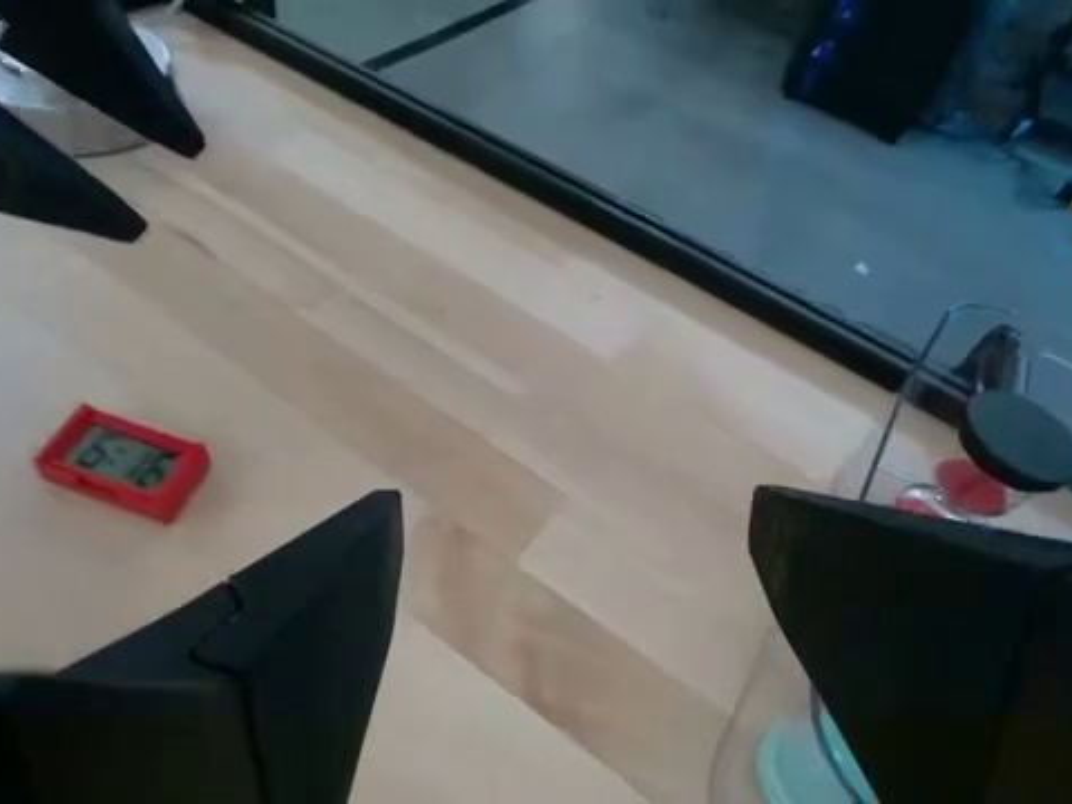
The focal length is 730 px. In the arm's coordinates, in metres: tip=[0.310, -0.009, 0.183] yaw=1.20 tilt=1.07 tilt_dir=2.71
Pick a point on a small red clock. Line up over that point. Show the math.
Small red clock: at (110, 458)
Going straight down, the gripper lands: below the picture
Error right in the picture: about -0.169 m
Error up in the picture: about 0.128 m
Picture right, in the arm's axes = (cos(yaw), sin(yaw)) = (cos(1.20), sin(1.20)) = (0.362, 0.932)
Picture up, in the arm's axes = (-sin(yaw), cos(yaw)) = (-0.932, 0.362)
Move = error right * picture right + error up * picture up = -0.169 * (0.362, 0.932) + 0.128 * (-0.932, 0.362) = (-0.180, -0.111) m
New position = tip + move = (0.310, -0.009) + (-0.180, -0.111) = (0.130, -0.120) m
Distance to move = sqrt((-0.180)^2 + (-0.111)^2) = 0.211 m
Already lined up (within 0.02 m)? 0.211 >= 0.02, so no
